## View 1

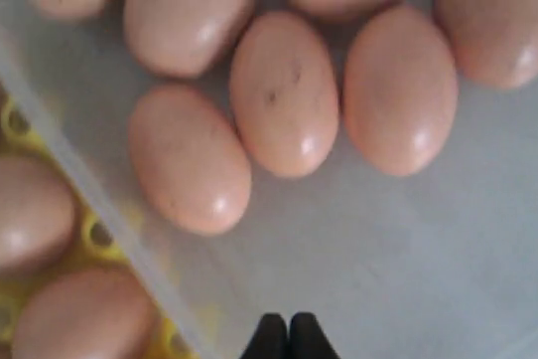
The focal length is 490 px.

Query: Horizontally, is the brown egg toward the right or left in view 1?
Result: Right.
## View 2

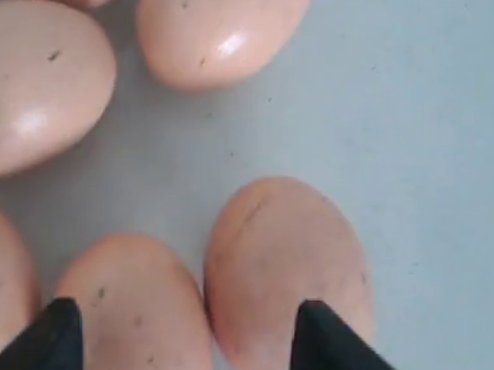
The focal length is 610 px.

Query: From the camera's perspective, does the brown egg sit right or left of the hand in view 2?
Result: Left.
